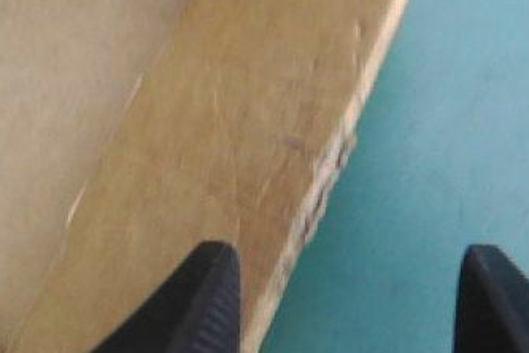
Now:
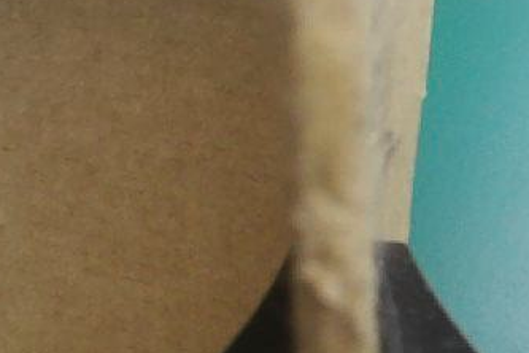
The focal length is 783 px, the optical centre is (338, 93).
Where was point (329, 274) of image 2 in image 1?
moved
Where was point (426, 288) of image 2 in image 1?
on the gripper
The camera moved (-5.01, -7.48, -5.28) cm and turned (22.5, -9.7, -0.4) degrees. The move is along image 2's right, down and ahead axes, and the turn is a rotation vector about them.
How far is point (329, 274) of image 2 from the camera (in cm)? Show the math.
In image 1: it moved, so can't triangulate
Depth ≈ 10.5 cm
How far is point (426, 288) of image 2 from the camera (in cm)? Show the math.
In image 1: it moves with the camera, so can't triangulate
Depth ≈ 10.3 cm
